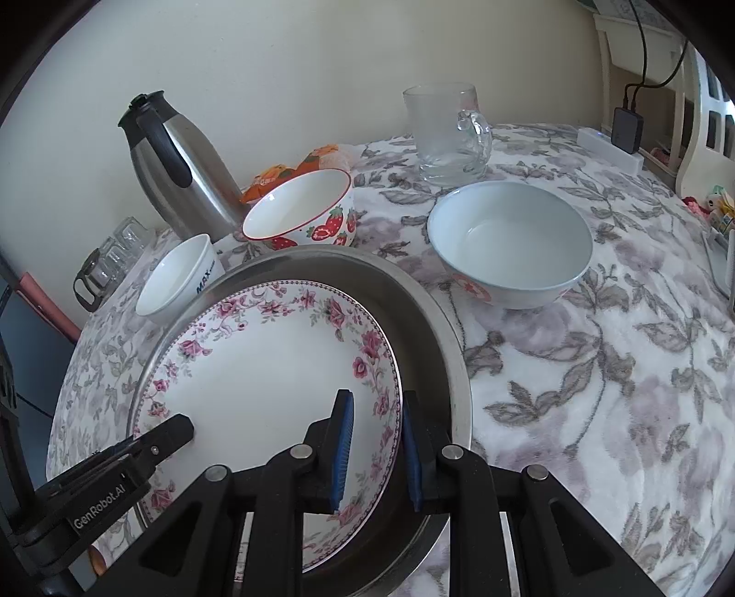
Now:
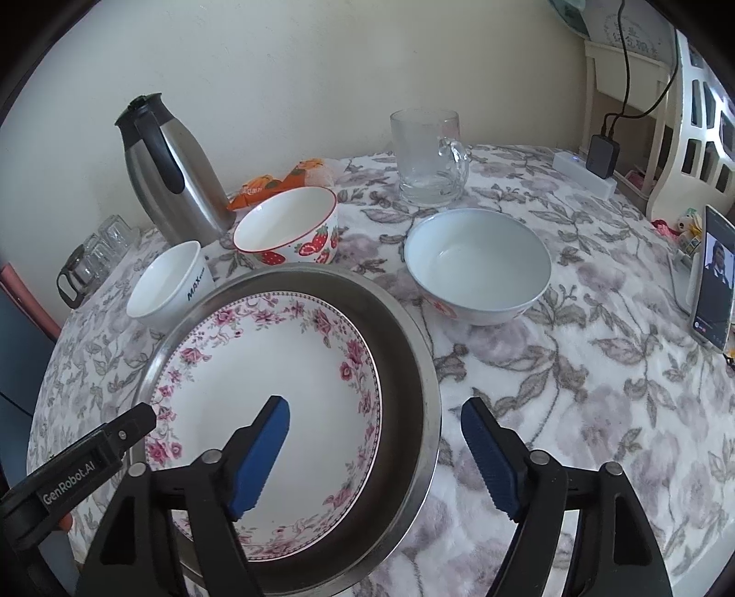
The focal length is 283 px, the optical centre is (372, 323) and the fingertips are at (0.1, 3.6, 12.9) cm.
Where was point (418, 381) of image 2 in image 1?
[445, 376]
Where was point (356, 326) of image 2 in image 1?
[374, 315]
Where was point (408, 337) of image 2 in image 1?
[433, 326]
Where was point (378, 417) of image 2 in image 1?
[398, 418]
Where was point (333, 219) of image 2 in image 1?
[349, 200]
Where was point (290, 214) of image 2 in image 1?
[302, 198]
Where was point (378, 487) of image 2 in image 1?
[396, 502]
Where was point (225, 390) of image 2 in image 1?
[227, 385]
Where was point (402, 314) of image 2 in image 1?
[426, 299]
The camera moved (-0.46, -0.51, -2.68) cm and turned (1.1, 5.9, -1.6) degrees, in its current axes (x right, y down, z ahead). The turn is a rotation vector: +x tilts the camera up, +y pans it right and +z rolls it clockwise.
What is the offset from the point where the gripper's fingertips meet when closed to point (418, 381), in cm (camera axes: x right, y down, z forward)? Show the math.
Match in image 1: (445, 376)
Lens distortion: small
With the camera's turn undone = (445, 376) rotated by (-1.1, -5.9, 1.6) degrees = (413, 382)
Shift in x = 413 - 418 = -5 px, too small to triangulate
Estimated depth ≈ 13.8 cm
Right of the camera = (x - centre x) · depth / focal length = (418 - 372) · 13.8 / 283 = 2.2 cm
Down from the camera = (y - centre y) · depth / focal length = (381 - 323) · 13.8 / 283 = 2.8 cm
Offset = (right, down, depth) - fingertips = (2.2, 2.8, 13.8) - (0.1, 3.6, 12.9) = (2.1, -0.8, 0.9) cm
Between the fingers? maybe
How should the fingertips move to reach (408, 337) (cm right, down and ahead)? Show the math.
Match in image 1: (433, 326)
Lens distortion: small
With the camera's turn undone = (433, 326) rotated by (-1.1, -5.9, 1.6) degrees = (403, 333)
Shift in x = 403 - 408 = -5 px, too small to triangulate
Estimated depth ≈ 15.5 cm
Right of the camera = (x - centre x) · depth / focal length = (408 - 372) · 15.5 / 283 = 2.0 cm
Down from the camera = (y - centre y) · depth / focal length = (337 - 323) · 15.5 / 283 = 0.8 cm
Offset = (right, down, depth) - fingertips = (2.0, 0.8, 15.5) - (0.1, 3.6, 12.9) = (1.9, -2.8, 2.6) cm
Between the fingers? no
